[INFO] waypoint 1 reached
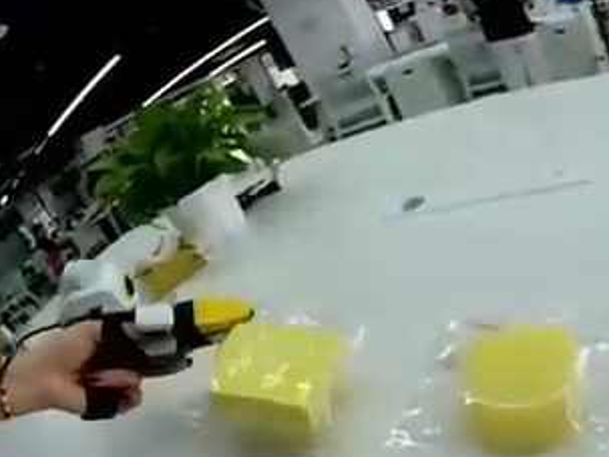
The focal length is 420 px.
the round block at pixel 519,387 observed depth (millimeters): 205
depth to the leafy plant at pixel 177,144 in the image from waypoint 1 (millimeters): 792
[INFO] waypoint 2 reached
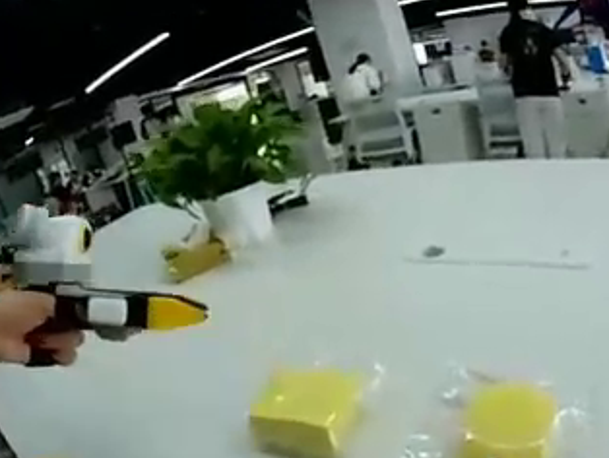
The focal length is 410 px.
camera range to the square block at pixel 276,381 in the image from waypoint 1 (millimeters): 288
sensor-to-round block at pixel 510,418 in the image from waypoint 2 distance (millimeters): 254
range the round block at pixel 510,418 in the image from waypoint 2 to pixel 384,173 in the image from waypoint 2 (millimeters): 1009
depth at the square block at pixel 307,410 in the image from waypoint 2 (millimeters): 325
